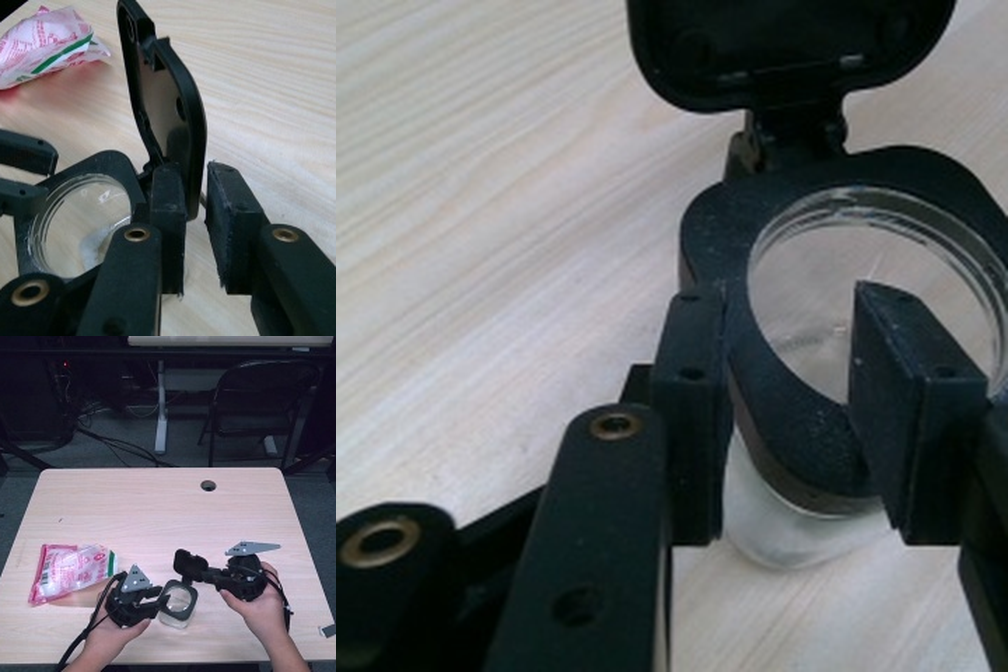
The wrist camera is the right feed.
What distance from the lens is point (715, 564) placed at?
171 millimetres

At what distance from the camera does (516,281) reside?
21.8cm

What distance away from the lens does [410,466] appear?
0.185 m

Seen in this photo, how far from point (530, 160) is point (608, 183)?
3.3 cm

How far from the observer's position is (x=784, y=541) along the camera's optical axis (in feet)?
0.544

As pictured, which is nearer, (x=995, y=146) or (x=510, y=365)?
(x=510, y=365)

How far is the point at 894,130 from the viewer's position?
263mm

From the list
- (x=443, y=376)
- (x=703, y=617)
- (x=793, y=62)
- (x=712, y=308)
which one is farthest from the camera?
(x=443, y=376)

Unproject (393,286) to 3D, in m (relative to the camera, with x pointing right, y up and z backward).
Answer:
(-0.092, 0.016, -0.217)

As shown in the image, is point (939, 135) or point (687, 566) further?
point (939, 135)

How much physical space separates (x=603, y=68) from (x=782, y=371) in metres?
0.223

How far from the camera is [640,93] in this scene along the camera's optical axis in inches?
10.63

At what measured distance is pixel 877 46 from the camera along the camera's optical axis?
0.134m

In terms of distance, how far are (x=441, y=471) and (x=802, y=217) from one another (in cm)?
12.8

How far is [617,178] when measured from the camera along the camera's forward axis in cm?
24.4

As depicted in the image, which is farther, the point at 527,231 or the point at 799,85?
the point at 527,231

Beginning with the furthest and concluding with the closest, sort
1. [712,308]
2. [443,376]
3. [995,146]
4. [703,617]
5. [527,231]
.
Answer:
1. [995,146]
2. [527,231]
3. [443,376]
4. [703,617]
5. [712,308]

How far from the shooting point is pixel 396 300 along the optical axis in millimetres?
214

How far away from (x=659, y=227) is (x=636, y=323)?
0.139ft

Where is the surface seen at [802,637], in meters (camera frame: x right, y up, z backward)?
(0.035, -0.082, -0.161)

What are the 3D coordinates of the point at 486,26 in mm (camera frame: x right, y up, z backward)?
(-84, 142, -290)

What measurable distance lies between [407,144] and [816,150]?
17.9 centimetres

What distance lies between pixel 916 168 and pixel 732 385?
2.77 inches
